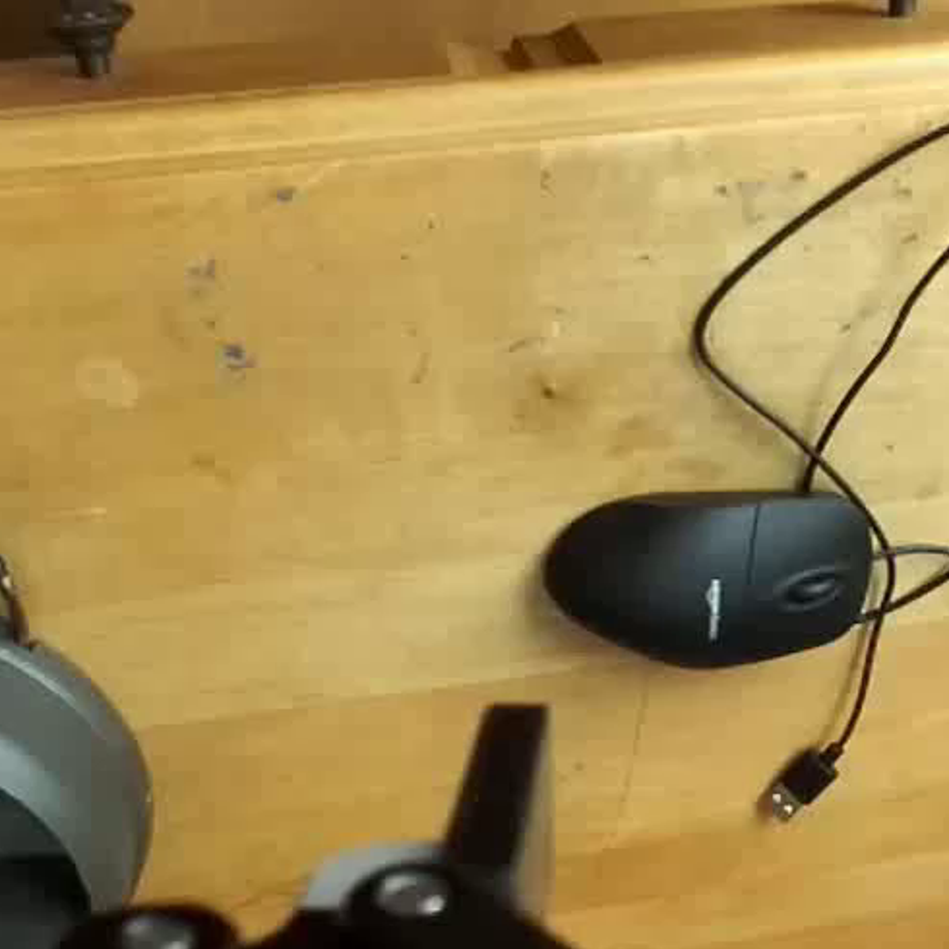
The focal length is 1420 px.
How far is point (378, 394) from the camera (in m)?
0.425
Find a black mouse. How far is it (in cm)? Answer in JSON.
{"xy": [713, 578], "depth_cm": 44.5}
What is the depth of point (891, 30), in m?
0.428
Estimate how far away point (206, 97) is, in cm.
38.6
